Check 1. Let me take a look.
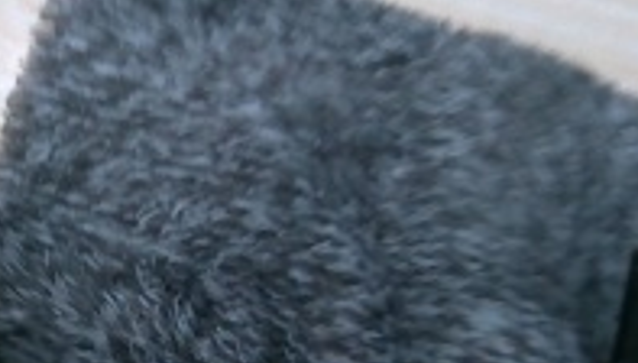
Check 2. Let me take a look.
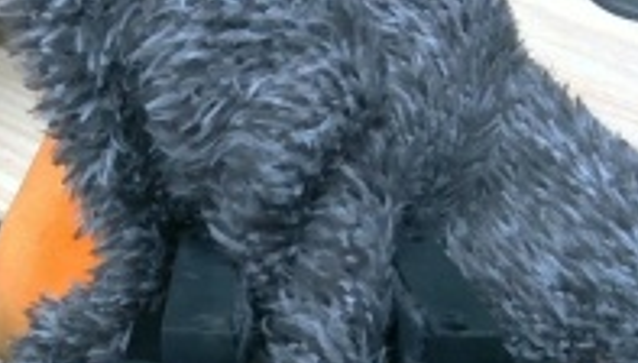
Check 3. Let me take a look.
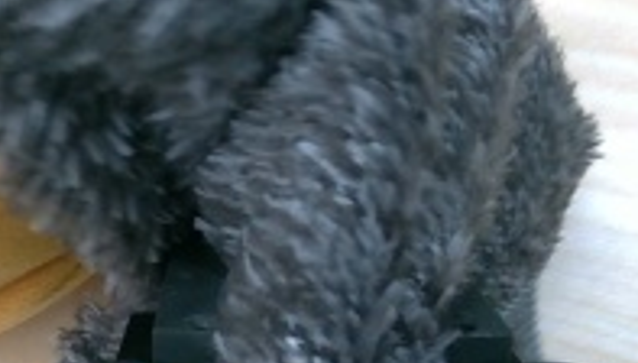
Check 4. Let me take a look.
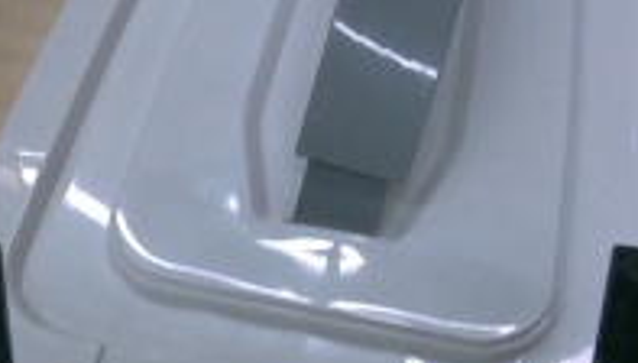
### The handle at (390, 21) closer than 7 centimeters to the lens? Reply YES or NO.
NO

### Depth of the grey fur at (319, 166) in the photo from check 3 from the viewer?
The camera is 7.1 centimeters from the grey fur at (319, 166) in the photo from check 3.

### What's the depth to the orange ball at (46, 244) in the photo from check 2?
Somewhere near 11.3 centimeters.

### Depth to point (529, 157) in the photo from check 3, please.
That's 10.1 centimeters.

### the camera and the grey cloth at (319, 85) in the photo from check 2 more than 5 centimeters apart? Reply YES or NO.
YES

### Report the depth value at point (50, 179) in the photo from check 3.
About 7.6 centimeters.

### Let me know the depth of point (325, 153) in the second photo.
It's about 8.8 centimeters away.

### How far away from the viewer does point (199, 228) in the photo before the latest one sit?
Somewhere near 8.1 centimeters.

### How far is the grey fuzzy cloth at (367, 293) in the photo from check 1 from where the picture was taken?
The grey fuzzy cloth at (367, 293) in the photo from check 1 sits about 10.5 centimeters away.

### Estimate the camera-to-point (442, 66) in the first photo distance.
About 13.0 centimeters.

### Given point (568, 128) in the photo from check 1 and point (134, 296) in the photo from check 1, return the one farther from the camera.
Point (568, 128) in the photo from check 1.

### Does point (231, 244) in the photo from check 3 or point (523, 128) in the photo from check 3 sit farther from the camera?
Point (523, 128) in the photo from check 3 is the more distant one.

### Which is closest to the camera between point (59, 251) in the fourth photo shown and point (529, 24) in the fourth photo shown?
That's point (59, 251) in the fourth photo shown.

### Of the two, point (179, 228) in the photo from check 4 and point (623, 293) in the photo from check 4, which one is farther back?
It would be point (179, 228) in the photo from check 4.

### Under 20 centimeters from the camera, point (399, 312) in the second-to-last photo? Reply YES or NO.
YES

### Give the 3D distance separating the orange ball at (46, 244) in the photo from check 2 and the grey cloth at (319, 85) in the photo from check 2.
Approximately 5.6 centimeters.

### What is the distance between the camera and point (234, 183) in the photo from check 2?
It's roughly 8.5 centimeters from the lens.

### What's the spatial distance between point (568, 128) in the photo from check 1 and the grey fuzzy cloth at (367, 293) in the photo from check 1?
approx 4.7 centimeters

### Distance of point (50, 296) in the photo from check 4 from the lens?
Looks like 15.8 centimeters.

